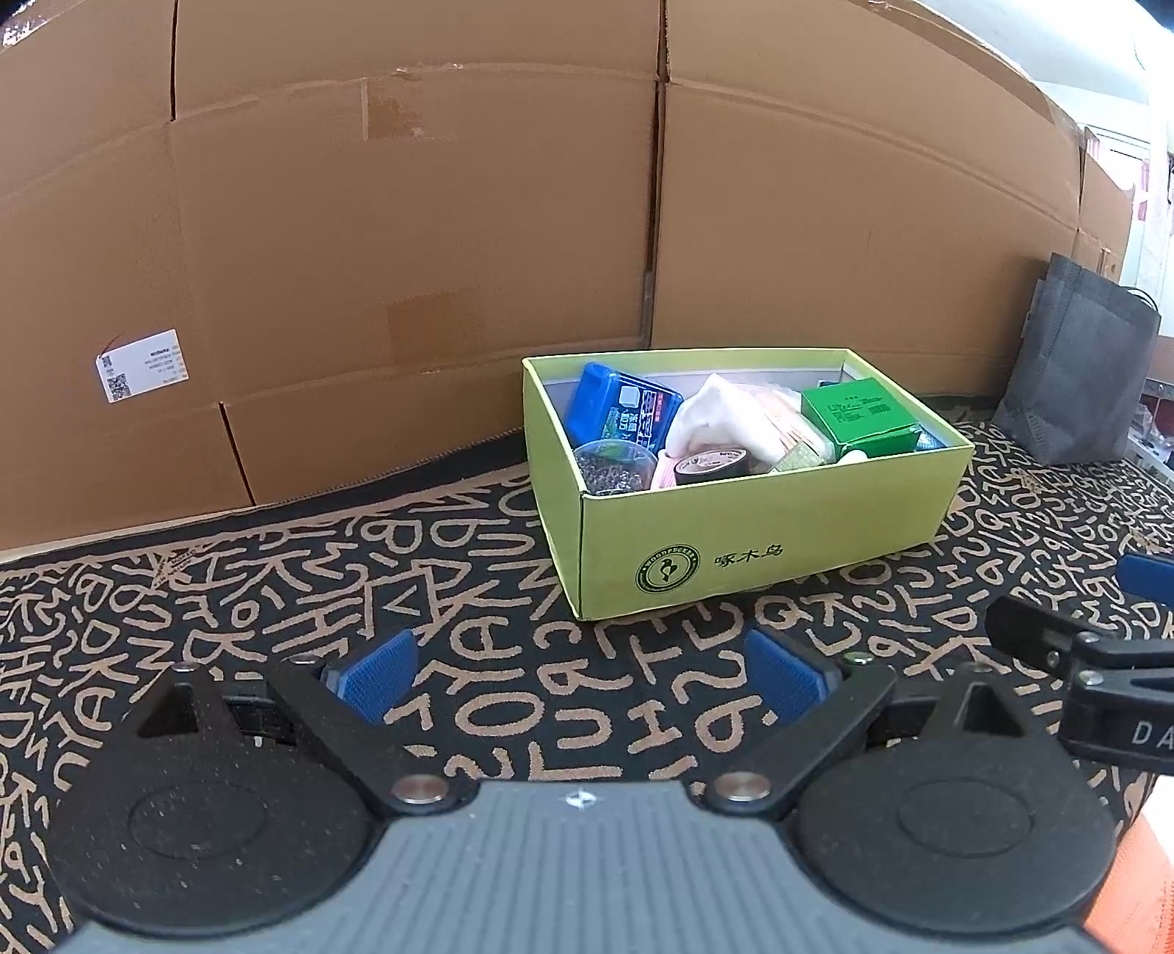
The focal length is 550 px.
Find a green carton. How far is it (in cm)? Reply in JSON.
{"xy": [859, 415], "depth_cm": 34.5}
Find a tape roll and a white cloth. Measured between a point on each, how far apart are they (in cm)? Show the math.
Tape roll: pixel (709, 464), depth ≈ 33.1 cm
White cloth: pixel (709, 423), depth ≈ 33.0 cm
Offset in the image plane ≈ 2.6 cm
Depth offset = 33.1 - 33.0 = 0.1 cm
Straight-line distance = √(offset in the image plane² + depth offset²) = √(2.6² + 0.1²) = 2.6 cm
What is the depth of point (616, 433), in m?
0.361
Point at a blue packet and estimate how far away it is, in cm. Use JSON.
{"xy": [624, 408], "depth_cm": 35.8}
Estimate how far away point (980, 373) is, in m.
0.627
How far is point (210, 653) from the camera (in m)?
0.285
